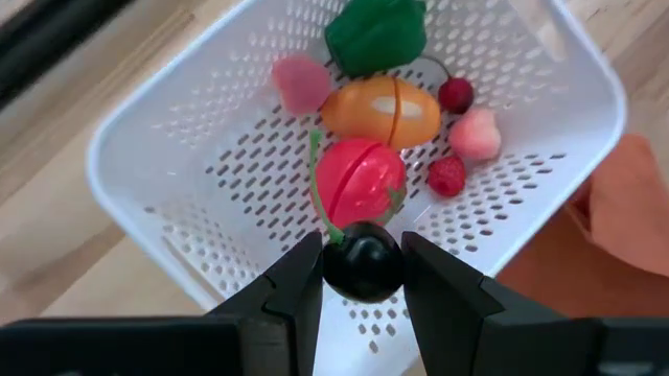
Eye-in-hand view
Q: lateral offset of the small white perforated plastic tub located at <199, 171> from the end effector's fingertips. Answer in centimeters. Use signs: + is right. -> -9.2
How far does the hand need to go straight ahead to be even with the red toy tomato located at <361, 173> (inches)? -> 2.5
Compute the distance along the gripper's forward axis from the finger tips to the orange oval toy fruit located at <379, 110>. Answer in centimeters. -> 8.8
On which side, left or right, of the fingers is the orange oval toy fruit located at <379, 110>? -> right
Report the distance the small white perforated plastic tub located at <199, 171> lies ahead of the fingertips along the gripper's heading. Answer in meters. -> 0.095
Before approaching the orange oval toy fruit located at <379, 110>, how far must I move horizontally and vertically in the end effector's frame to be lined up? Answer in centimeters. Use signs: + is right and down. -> [1.3, -3.4]
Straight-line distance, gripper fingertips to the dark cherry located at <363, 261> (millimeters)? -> 13
